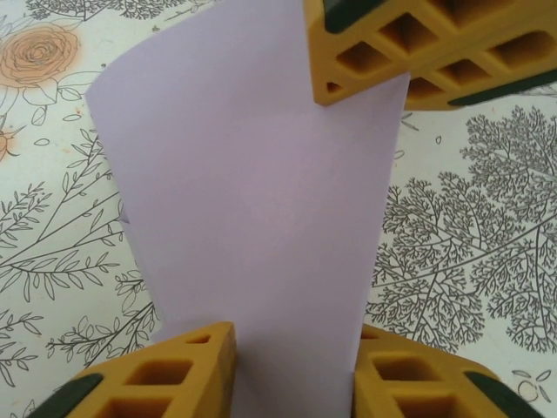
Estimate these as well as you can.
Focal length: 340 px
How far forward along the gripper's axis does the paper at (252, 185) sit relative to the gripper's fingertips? Around 0.028 m to go.
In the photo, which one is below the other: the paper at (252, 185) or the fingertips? The fingertips appear below the paper at (252, 185) in the photo.
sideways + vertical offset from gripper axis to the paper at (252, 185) Move 0.009 m left and 0.033 m up.
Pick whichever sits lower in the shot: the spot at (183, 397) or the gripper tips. In the shot, the spot at (183, 397) appears lower than the gripper tips.
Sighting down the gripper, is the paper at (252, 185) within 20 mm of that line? No
